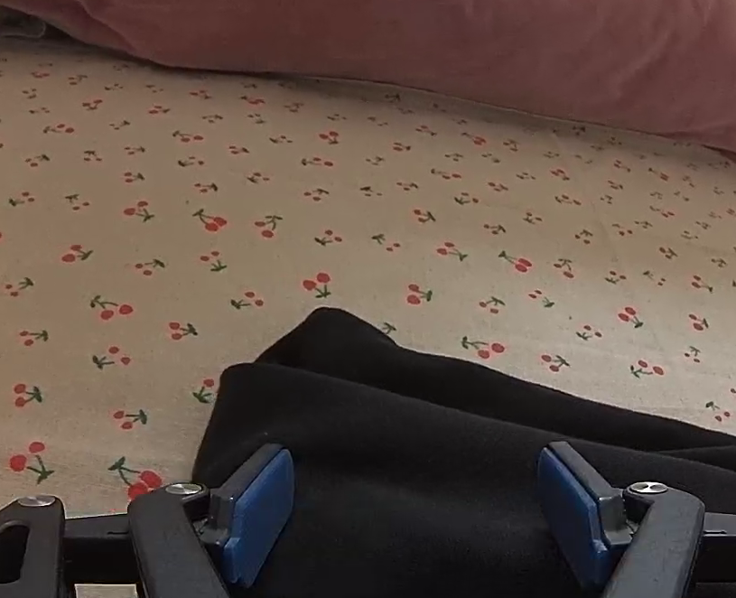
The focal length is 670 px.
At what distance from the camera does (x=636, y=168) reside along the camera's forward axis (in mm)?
476

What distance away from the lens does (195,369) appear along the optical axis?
0.792 ft

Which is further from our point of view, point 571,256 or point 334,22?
point 334,22

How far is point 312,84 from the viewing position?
18.81 inches

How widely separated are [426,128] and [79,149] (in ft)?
0.760

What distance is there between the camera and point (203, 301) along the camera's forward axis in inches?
10.70

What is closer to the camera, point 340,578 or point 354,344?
point 340,578

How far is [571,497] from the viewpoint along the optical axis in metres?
0.108

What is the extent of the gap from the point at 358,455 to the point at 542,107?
38.4cm

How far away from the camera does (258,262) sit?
29.9 cm

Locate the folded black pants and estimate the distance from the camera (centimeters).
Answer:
(416,439), 17.7 centimeters

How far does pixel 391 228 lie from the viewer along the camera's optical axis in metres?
0.338

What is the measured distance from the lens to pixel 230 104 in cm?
42.2

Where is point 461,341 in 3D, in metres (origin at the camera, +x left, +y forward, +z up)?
(-0.039, 0.281, -0.018)

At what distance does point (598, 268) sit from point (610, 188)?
113 millimetres

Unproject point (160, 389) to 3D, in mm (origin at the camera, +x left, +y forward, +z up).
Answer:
(74, 230, -32)

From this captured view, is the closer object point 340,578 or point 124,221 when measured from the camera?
point 340,578

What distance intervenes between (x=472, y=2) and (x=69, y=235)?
302 millimetres
